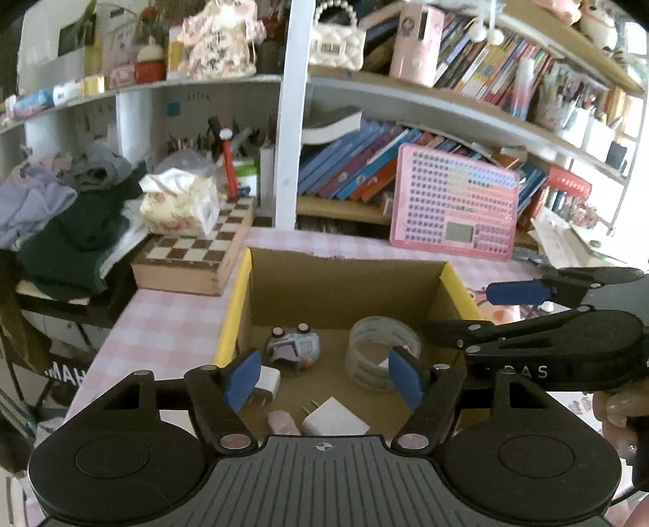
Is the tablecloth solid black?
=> No, it's pink and white checked.
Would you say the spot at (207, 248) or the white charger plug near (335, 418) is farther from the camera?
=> spot at (207, 248)
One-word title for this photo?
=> Sorting
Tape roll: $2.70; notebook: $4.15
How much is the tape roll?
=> $2.70
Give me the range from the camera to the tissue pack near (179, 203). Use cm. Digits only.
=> 42.1
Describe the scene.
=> A black gripper is held over an open box containing a roll of clear tape, a small toy and a few other items. The box sits on a table with a checked cloth, near a chessboard case and a pink toy tablet. Shelves of books and ornaments fill the background, with a pile of clothes on the left.
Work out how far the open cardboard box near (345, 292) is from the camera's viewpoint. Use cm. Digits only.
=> 35.5
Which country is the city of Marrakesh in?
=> Marrakesh is in Morocco.
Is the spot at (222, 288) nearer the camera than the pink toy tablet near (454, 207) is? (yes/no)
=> yes
